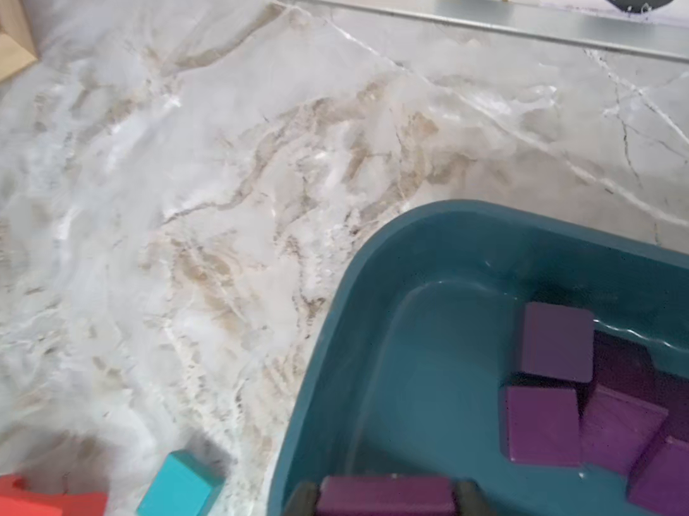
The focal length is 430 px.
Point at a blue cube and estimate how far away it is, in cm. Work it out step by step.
Pixel: (182, 492)
Opposite edges: (152, 483), (206, 514)
Size in the image = √((206 − 152)² + (514 − 483)²) = 62 px
True size ≈ 3.1 cm
Distance from the camera = focal length × true size ÷ size in the image = 430 × 3.1 ÷ 62 = 21.5 cm
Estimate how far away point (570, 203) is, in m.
0.237
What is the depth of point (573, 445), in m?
0.175
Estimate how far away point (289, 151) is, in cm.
26.7
